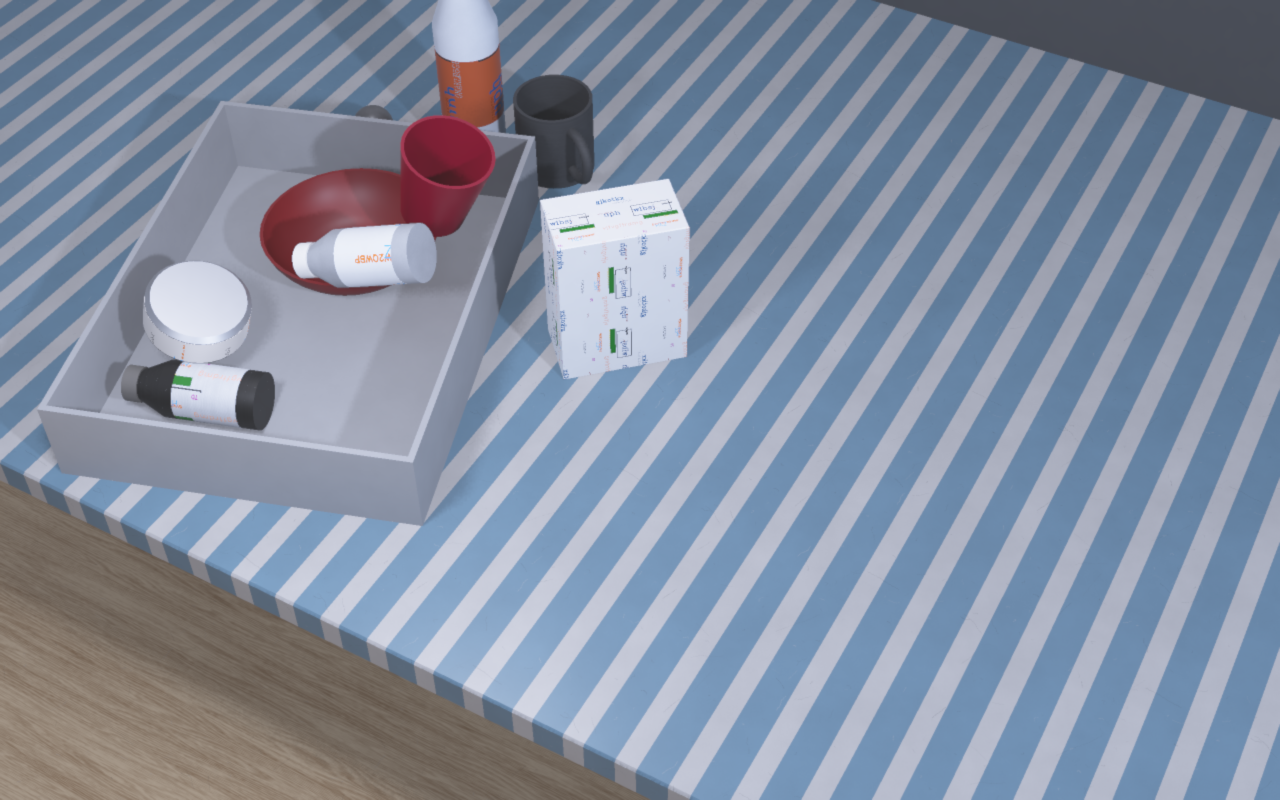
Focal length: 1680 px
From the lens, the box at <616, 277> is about 1.35 metres away.
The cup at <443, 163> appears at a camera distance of 1.48 metres.
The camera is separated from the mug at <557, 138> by 1.55 metres.
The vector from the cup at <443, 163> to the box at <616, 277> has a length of 0.23 metres.
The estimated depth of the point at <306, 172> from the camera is 1.60 metres.
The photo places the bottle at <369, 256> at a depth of 1.38 metres.
